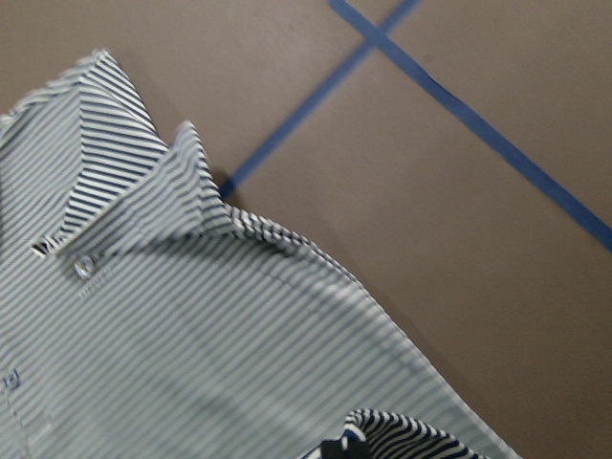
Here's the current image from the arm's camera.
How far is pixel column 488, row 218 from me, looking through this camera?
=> Estimated at 26.1 centimeters.
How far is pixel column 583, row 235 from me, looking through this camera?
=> Estimated at 24.6 centimeters.
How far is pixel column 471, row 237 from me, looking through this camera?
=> Estimated at 26.1 centimeters.
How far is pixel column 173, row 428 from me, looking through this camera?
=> Estimated at 27.8 centimeters.
